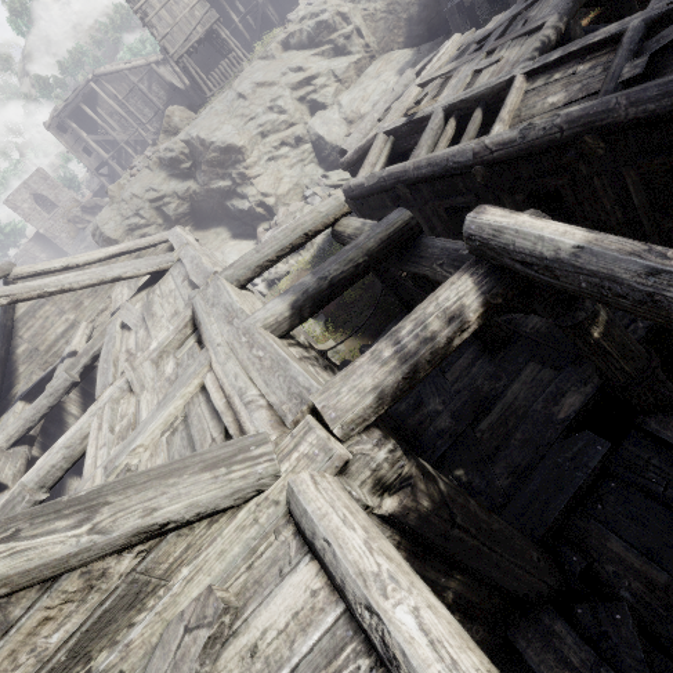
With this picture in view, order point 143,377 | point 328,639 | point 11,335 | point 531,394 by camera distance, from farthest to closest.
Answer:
point 11,335 → point 143,377 → point 531,394 → point 328,639

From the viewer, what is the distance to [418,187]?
10254 mm

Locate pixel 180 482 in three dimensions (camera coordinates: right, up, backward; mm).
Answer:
(-991, -927, -2822)

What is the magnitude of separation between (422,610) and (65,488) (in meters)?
16.8

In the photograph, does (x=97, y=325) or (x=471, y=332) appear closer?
(x=471, y=332)

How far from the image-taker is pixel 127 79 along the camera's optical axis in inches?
1692

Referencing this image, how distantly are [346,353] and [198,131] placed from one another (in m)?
15.2

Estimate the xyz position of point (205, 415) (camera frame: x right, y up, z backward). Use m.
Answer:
(-1.37, -0.82, -4.65)

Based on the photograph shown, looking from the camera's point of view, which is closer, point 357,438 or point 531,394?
point 357,438

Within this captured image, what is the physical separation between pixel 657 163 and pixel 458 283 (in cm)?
529

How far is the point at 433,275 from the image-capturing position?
16.9 feet

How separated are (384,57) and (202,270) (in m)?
21.6

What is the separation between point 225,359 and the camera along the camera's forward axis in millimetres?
4777

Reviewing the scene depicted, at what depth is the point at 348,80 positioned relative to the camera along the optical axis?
75.3 feet

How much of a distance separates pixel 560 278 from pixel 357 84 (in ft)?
78.3

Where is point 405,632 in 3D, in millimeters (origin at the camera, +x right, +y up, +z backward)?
(329, -1403, -2128)

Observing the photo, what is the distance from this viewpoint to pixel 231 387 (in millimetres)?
4266

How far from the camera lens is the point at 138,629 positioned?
9.61 ft

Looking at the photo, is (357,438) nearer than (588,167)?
Yes

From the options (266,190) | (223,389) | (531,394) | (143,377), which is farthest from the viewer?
(266,190)

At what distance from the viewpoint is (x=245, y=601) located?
282 cm

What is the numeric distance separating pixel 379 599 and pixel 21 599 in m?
2.09

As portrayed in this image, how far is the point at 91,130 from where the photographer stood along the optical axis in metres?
44.6
